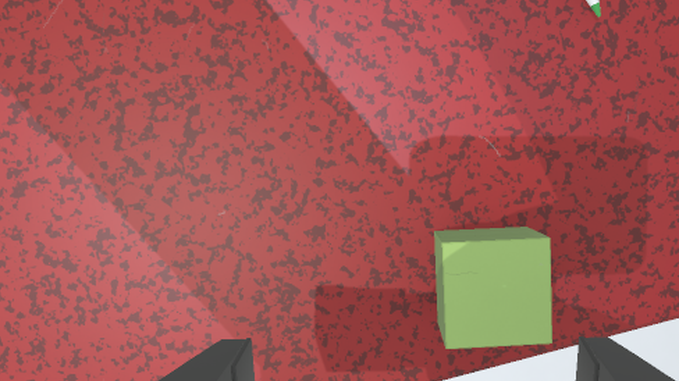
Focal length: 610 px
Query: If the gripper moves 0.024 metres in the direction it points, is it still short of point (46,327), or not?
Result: yes
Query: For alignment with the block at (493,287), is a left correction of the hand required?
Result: no
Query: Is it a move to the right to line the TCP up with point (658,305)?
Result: yes
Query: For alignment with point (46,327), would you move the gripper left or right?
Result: left
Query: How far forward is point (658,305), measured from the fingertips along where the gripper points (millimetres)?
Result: 53
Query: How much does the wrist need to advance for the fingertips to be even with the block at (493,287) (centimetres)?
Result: 2.2
